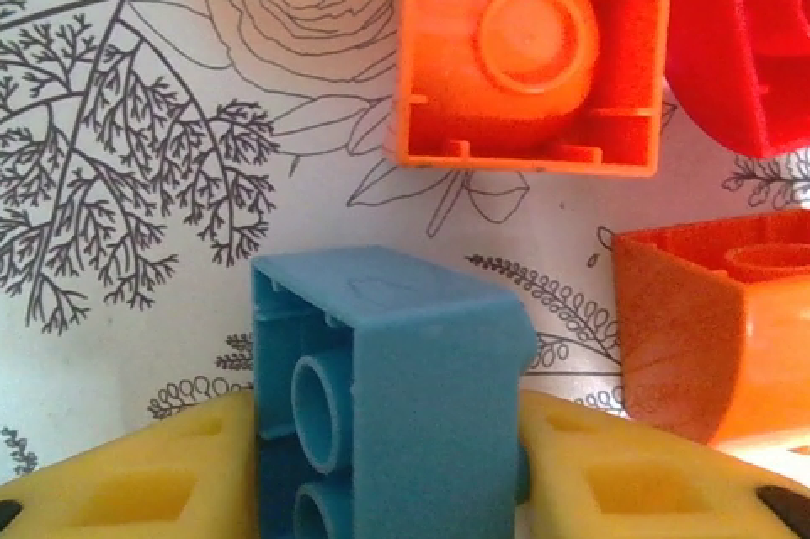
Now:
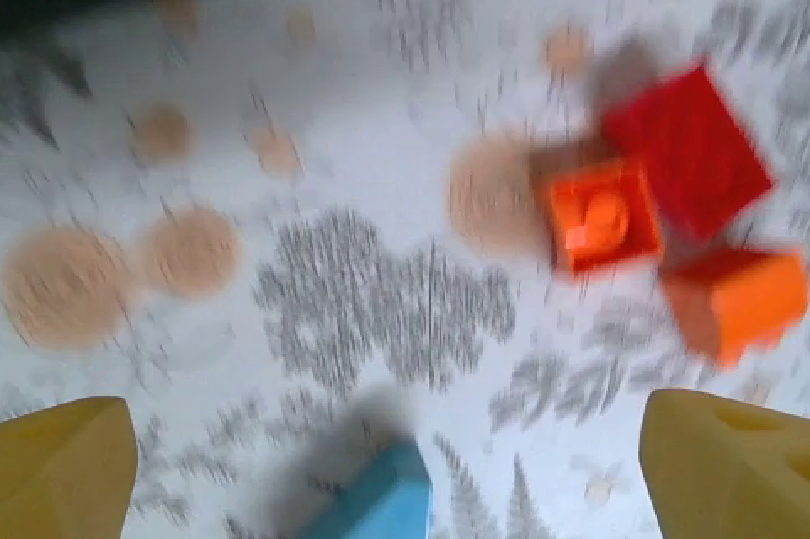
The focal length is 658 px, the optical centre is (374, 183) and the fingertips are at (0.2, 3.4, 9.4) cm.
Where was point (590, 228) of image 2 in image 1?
[484, 57]
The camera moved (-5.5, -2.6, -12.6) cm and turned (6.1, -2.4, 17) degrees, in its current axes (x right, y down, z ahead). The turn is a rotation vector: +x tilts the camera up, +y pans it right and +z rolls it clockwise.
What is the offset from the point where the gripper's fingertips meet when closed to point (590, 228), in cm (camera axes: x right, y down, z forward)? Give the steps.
In image 1: (484, 57)
Lens distortion: small
Without the rotation = (484, 57) rotated by (-6.1, 2.4, -17) degrees = (479, 97)
Parallax in y = 97 - 228 = -131 px
Pixels from centre = 97 - 183 = -86 px
Depth = (focal length · move down - pixels from centre · move ahead) / parallax = (658 · (-2.6) - (-86) · (-12.6)) / (-131) = (-1710.8 - 1083.6) / (-131) = -2794.4 / (-131) = 21.3 cm
Right of the camera = (x - centre x) · depth / focal length = (590 - 374) · 21.3 / 658 = 7.0 cm
Down from the camera = (y - centre y) · depth / focal length = (228 - 183) · 21.3 / 658 = 1.5 cm
Offset = (right, down, depth) - fingertips = (7.0, 1.5, 21.3) - (0.2, 3.4, 9.4) = (6.8, -1.9, 11.9) cm
Would the fingertips close on that exact spot? no
